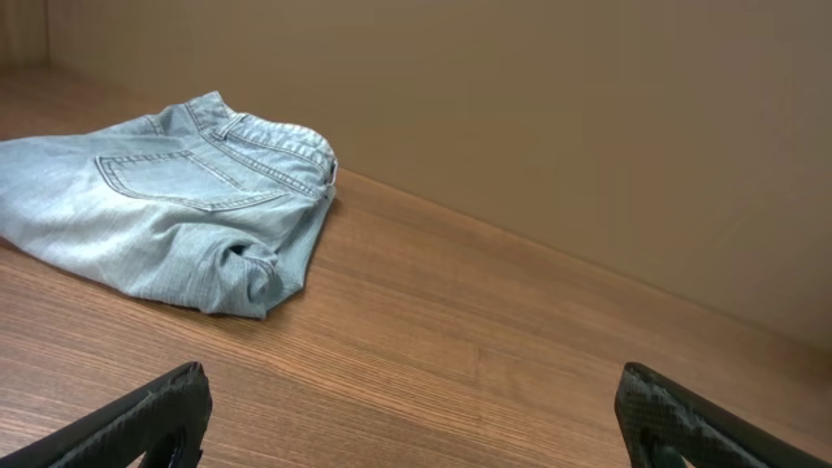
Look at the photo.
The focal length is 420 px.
| the back pocket left/right from fingers | 22.1 cm left |
| forward distance from the fingertips along the gripper's pointing direction to the back pocket | 29.2 cm |
